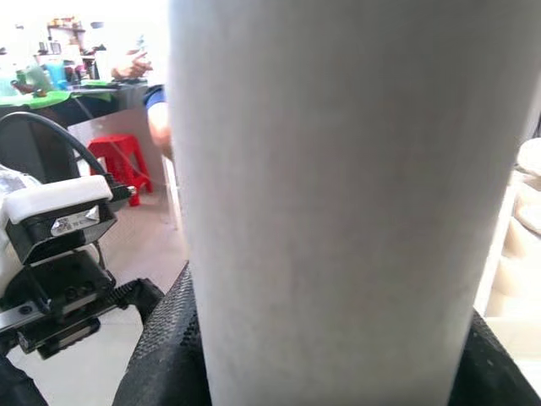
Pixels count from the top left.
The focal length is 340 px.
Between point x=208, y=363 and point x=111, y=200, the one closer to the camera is point x=208, y=363.
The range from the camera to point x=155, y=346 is 61 mm.
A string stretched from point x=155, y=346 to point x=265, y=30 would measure 54 mm.
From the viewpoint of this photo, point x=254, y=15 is 38 mm away.
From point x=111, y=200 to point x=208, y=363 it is 125 mm.
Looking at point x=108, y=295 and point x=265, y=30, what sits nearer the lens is point x=265, y=30.
